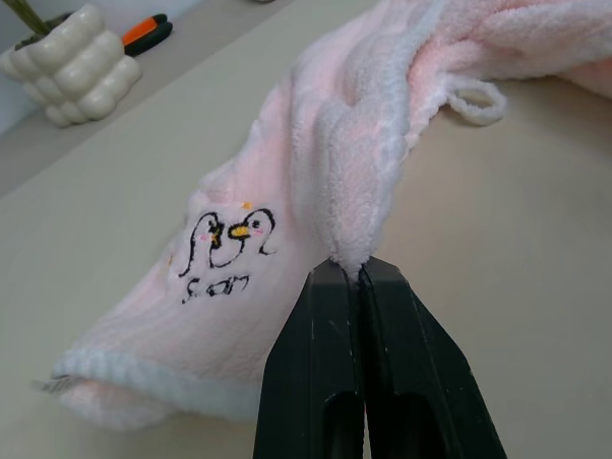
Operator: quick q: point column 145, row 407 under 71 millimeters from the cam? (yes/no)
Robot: no
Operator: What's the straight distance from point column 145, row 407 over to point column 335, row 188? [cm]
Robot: about 10.3 centimeters
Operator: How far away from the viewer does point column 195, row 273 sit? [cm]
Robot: about 17.4 centimeters
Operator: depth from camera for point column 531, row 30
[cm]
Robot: about 17.6 centimeters
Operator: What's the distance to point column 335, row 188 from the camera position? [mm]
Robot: about 97 millimeters
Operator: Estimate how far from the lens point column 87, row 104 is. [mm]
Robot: about 389 millimeters
